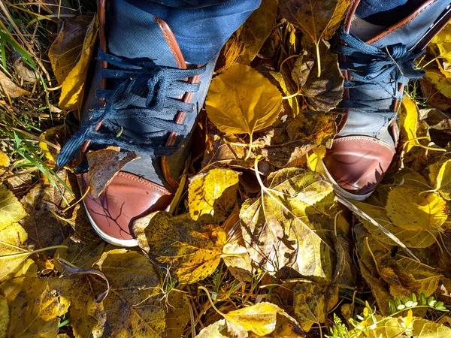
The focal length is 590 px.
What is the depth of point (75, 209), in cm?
61.1
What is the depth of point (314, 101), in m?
0.61
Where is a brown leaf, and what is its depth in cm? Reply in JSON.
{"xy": [181, 244], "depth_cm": 57.6}
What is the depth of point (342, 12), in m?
0.58
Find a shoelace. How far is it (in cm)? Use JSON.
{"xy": [136, 103], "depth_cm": 57.4}
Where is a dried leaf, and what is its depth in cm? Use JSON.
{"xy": [290, 224], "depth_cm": 60.0}
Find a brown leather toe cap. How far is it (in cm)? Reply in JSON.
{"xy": [123, 203], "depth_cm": 57.8}
